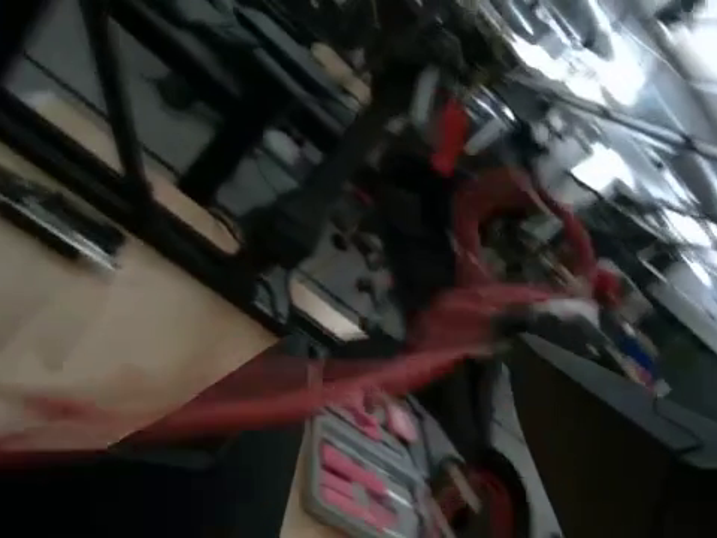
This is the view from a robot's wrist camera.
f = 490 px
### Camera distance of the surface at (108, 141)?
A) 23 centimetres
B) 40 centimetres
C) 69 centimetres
C

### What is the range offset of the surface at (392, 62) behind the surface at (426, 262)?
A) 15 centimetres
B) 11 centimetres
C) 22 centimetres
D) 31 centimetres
C

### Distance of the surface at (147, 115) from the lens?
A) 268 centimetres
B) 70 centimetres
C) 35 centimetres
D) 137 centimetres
A

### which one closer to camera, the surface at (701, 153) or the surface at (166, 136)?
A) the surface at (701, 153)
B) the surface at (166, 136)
B

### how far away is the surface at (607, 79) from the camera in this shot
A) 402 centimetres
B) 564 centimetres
A

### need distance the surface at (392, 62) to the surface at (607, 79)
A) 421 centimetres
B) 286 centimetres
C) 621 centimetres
A

